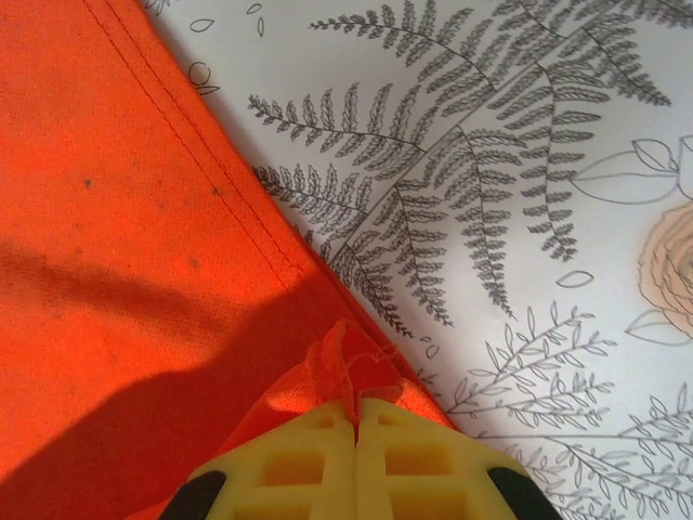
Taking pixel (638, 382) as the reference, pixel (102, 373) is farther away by 4 centimetres.
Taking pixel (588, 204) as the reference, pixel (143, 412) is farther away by 4 centimetres.
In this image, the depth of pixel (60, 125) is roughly 15 centimetres.
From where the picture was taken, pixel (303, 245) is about 13 centimetres away.
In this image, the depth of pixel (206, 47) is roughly 13 centimetres.
